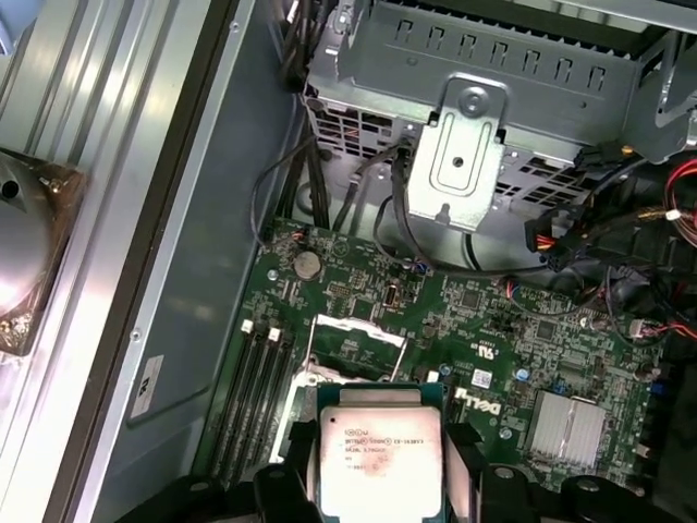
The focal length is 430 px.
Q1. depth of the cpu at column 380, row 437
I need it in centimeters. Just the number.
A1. 14.6

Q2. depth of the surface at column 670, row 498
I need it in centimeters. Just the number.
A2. 27.2

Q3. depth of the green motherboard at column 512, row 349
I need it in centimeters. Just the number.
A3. 31.3

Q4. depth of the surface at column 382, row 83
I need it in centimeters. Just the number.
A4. 25.0

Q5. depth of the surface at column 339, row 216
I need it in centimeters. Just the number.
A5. 34.0

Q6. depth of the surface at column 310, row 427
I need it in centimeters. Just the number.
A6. 14.8

